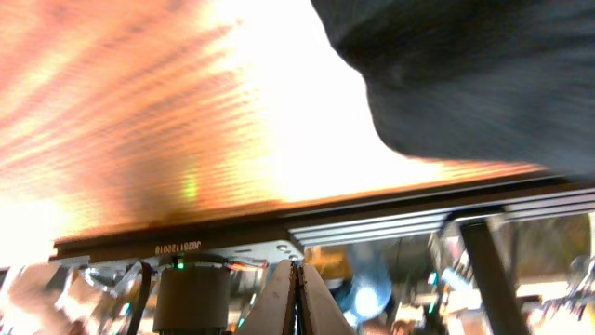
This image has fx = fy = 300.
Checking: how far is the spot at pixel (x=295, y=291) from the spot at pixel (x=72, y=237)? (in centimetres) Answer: Best guess: 32.7 cm.
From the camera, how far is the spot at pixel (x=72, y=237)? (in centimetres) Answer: Approximately 30.5 cm.
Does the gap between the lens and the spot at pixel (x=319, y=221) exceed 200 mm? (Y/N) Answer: Y.
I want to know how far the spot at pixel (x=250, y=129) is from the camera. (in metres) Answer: It's about 0.164 m away.
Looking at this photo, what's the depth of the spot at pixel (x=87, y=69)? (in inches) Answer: I'd say 4.9 in.
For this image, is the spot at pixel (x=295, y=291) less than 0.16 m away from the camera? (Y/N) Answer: Y.
